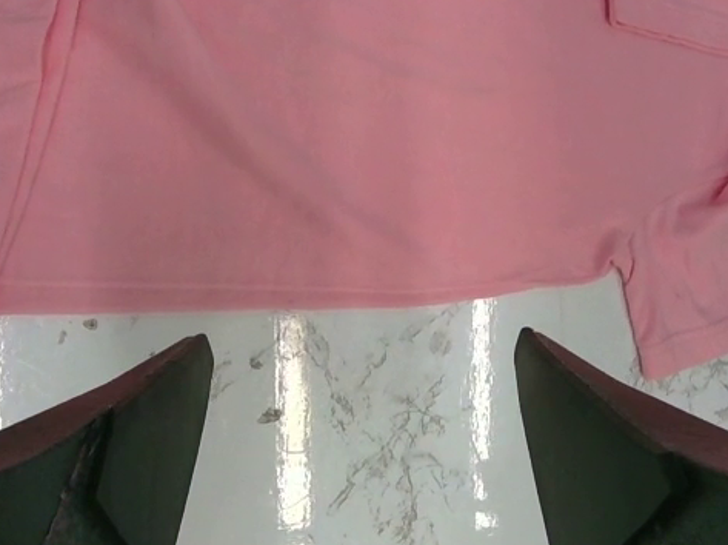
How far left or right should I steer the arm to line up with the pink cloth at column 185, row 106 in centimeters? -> left 7.6cm
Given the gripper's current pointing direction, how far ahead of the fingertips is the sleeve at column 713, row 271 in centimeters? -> 16.8cm
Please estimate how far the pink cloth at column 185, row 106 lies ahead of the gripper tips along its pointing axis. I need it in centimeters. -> 13.9cm
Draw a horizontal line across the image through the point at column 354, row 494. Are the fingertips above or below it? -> above
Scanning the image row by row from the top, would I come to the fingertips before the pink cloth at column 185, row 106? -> no
